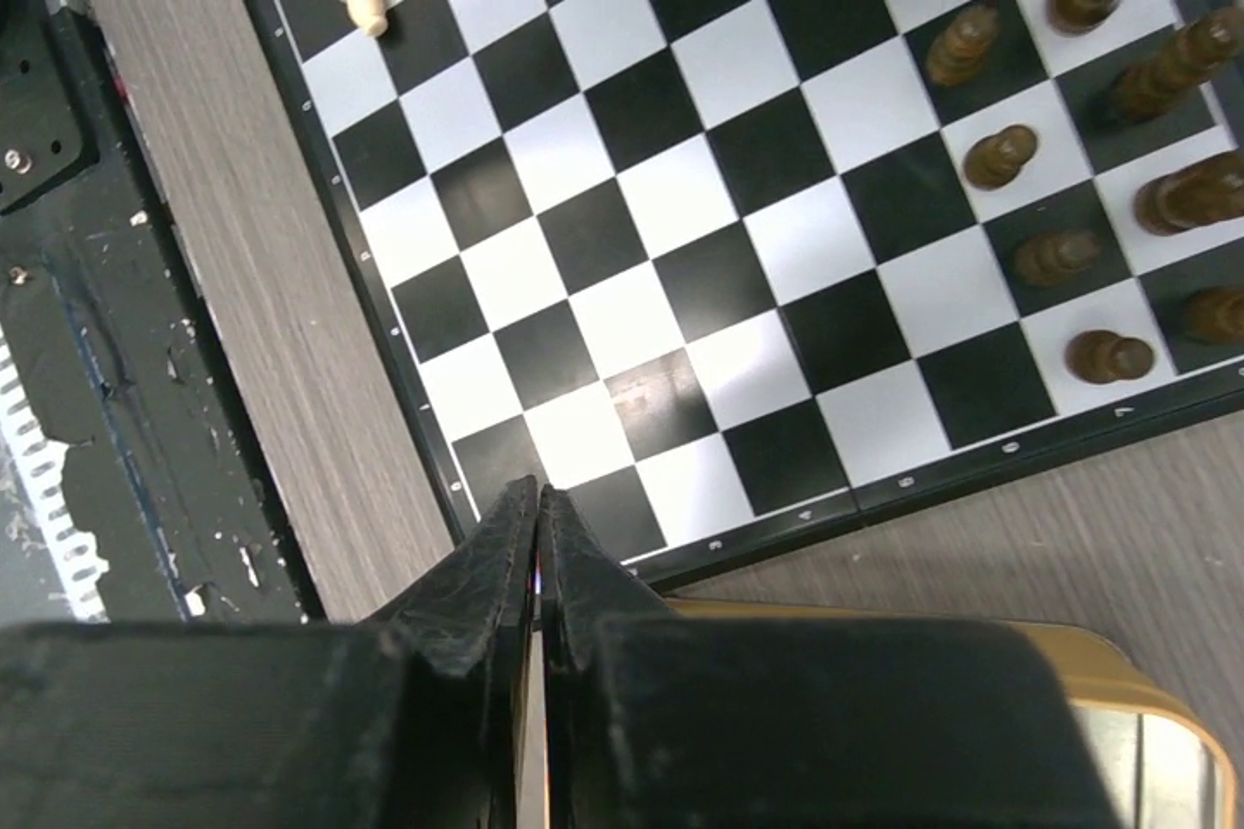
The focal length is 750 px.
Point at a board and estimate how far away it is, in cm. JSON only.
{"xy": [709, 320], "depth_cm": 25.2}
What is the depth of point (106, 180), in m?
0.339
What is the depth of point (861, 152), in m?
0.234
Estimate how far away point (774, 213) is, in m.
0.243
